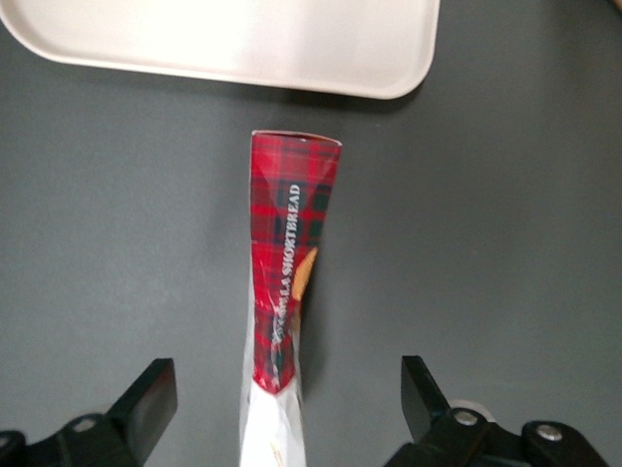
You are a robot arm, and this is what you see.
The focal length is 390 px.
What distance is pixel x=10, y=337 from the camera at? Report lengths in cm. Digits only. 26.4
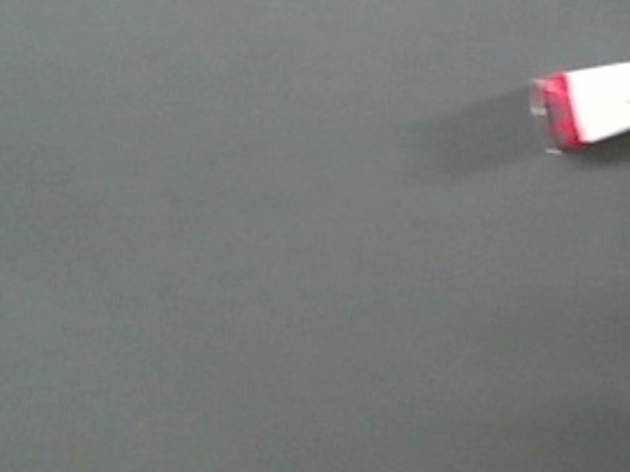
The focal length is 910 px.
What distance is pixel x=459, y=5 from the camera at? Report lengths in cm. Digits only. 57.6
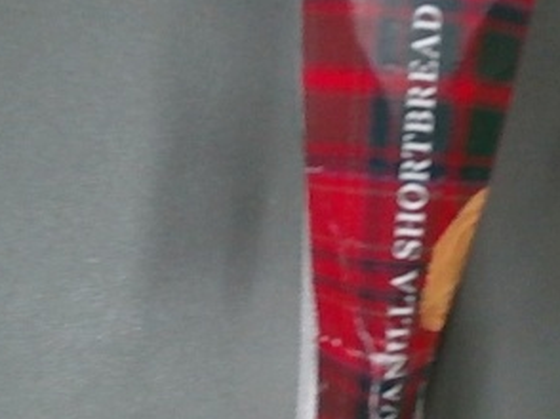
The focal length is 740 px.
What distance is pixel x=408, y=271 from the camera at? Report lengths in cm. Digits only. 11.7
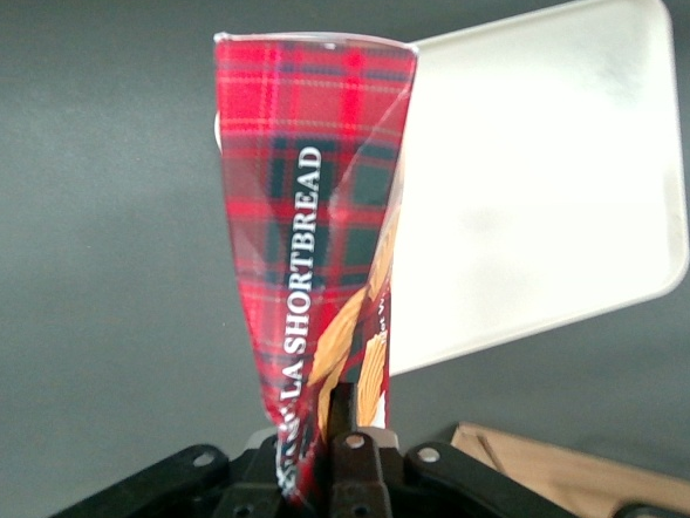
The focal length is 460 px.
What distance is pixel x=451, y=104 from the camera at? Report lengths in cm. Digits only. 37.2
